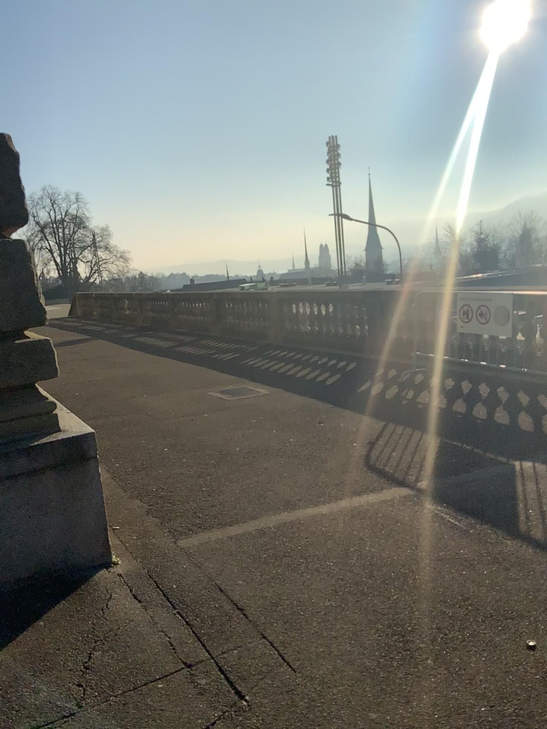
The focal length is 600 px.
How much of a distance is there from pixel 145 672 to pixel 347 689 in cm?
77

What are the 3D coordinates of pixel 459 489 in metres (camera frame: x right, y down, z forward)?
(1.24, 0.89, 4.00)

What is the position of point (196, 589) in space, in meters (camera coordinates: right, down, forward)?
(-0.36, 1.11, 2.85)

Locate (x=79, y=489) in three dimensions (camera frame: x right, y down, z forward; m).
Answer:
(-0.99, 0.68, 3.08)

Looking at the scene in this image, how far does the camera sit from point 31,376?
3.03 meters

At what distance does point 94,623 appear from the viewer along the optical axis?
2.63 metres

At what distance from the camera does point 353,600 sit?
269 centimetres

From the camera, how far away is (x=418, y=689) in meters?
2.14

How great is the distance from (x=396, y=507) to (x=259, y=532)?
86cm

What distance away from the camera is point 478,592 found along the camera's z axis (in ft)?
8.91

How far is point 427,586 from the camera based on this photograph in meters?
2.78

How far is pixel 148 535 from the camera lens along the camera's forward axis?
3.46 m

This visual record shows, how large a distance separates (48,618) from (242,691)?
104 cm

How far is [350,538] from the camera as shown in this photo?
329 centimetres

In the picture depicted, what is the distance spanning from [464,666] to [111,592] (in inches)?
63.9

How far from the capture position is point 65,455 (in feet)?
9.90
